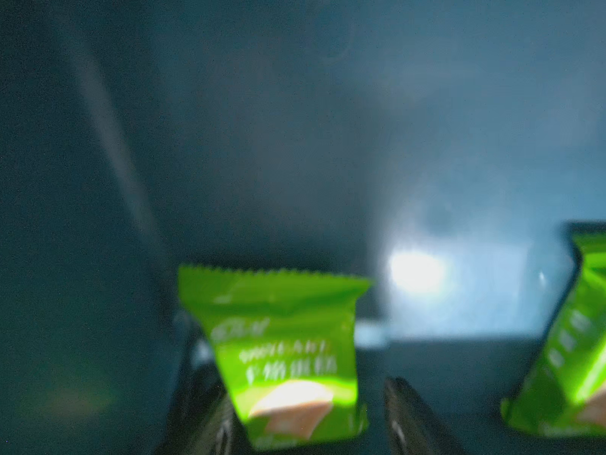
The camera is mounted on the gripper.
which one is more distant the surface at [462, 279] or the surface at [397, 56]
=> the surface at [462, 279]
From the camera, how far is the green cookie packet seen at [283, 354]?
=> 8.0 centimeters
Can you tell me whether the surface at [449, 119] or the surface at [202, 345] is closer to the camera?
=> the surface at [449, 119]
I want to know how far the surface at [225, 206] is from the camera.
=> 7.8 centimeters
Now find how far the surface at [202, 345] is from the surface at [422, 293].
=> 8.6 centimeters
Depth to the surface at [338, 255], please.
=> 8.6 centimeters
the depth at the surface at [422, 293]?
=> 9.3 centimeters
